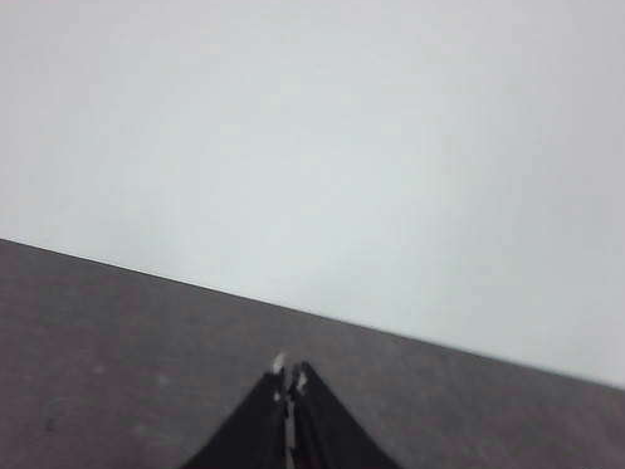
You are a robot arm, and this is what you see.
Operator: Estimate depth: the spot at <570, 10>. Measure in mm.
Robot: It's 689 millimetres away.
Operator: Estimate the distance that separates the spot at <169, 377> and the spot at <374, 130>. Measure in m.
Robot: Estimated: 0.381 metres.
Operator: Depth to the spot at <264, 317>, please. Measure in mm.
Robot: Somewhere near 762 millimetres.
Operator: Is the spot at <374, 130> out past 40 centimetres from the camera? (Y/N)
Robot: Y.
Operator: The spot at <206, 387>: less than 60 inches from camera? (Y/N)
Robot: Y.
